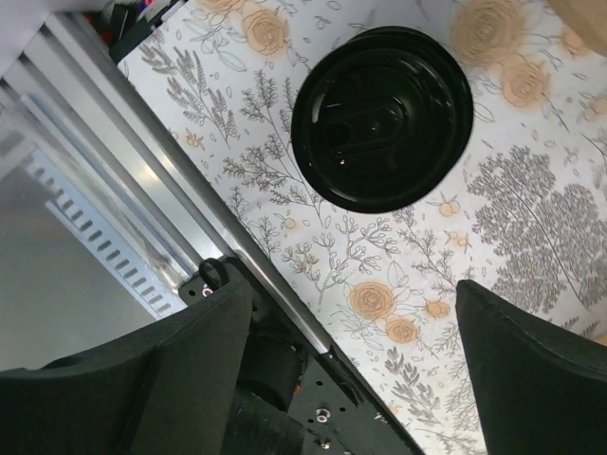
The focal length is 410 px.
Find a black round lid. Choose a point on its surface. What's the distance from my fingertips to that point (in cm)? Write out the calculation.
Where the fingertips would meet: at (355, 283), depth ≈ 14.9 cm
Black round lid: at (383, 116), depth ≈ 21.5 cm
Ahead = object depth - fingertip depth = 21.5 - 14.9 = 6.6 cm
Right of the fingertips ≈ 1.4 cm
Down from the fingertips ≈ -8.0 cm
Total distance = √(ahead² + right² + down²) = √(6.6² + 1.4² + (-8.0)²) = 10.5 cm
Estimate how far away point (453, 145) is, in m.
0.22
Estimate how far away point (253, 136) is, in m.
0.30
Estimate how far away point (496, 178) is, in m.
0.29
